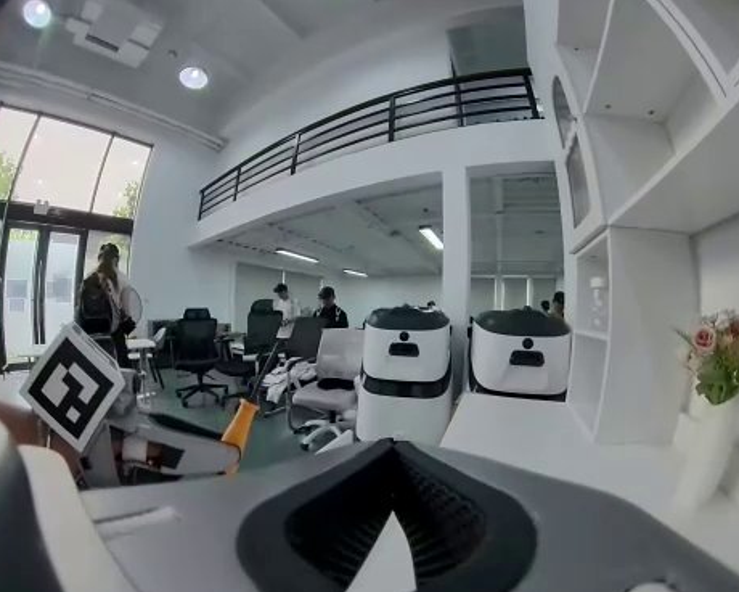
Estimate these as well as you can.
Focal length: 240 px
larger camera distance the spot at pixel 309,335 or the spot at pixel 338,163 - The spot at pixel 338,163
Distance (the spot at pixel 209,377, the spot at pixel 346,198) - 2.7 m
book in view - No
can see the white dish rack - No
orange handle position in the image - 236,425
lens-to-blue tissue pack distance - Not in this picture
